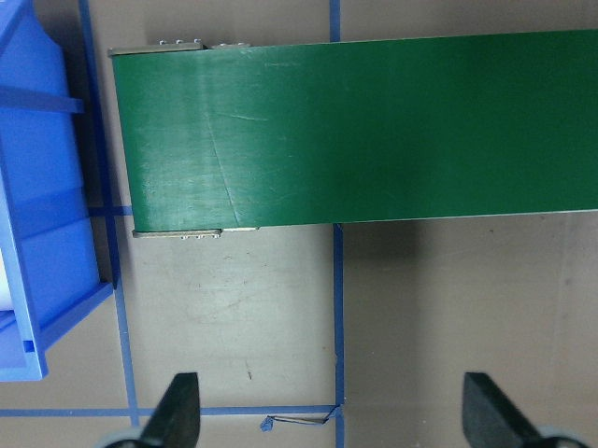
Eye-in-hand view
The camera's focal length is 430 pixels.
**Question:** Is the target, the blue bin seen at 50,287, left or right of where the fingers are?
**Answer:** left

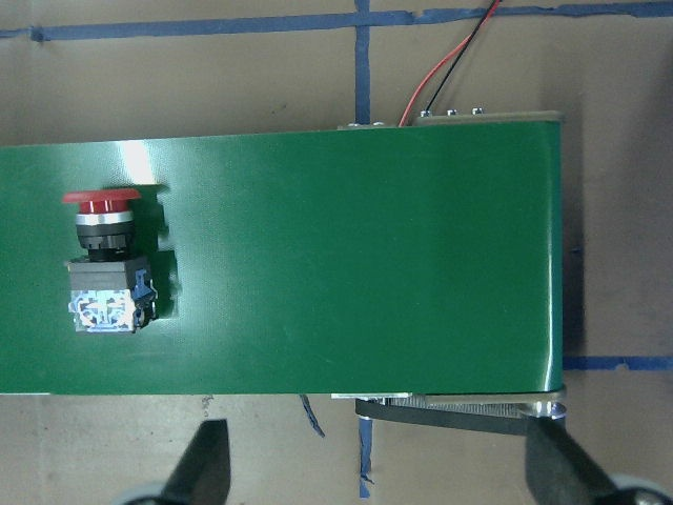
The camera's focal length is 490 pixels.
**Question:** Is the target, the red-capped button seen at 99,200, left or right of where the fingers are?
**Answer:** left

